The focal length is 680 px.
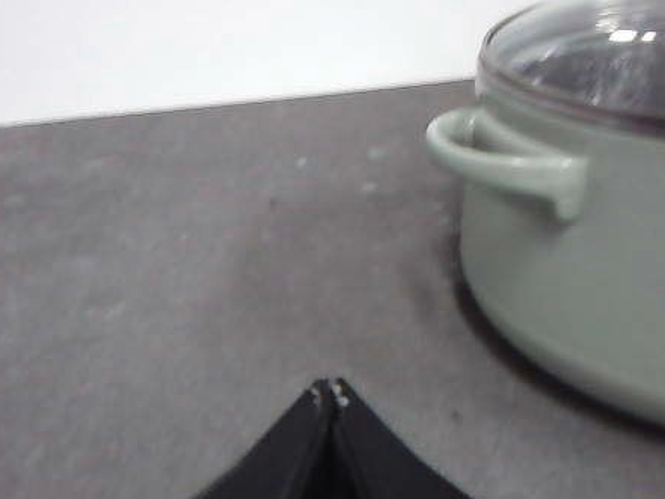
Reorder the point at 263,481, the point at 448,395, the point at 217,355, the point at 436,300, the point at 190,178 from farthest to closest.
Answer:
1. the point at 190,178
2. the point at 436,300
3. the point at 217,355
4. the point at 448,395
5. the point at 263,481

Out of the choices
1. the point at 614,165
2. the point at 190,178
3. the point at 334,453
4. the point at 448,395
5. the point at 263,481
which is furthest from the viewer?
the point at 190,178

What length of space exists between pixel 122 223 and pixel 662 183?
1.277 feet

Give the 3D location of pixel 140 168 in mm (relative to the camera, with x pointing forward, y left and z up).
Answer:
(613, 171, 73)

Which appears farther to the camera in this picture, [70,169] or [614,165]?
[70,169]

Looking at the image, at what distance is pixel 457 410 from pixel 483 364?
0.037 m

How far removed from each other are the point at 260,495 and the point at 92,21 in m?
0.736

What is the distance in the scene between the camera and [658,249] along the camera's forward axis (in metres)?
0.235

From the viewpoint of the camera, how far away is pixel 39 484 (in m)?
0.289

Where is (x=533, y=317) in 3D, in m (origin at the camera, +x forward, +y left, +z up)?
(0.295, -0.086, -0.029)

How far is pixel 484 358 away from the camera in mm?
341

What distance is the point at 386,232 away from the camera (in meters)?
0.467

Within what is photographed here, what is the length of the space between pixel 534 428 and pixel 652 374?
58mm

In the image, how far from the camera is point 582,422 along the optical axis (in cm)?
29.8

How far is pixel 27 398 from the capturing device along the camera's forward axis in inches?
13.34

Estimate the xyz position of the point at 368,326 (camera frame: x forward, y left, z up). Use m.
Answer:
(0.373, -0.020, -0.042)

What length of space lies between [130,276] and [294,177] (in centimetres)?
17.8

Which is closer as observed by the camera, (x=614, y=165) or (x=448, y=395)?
(x=614, y=165)

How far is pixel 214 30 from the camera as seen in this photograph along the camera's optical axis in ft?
2.441

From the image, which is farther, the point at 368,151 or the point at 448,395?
the point at 368,151

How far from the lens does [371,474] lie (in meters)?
0.092

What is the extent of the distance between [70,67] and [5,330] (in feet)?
1.442

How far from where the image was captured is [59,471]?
0.967ft
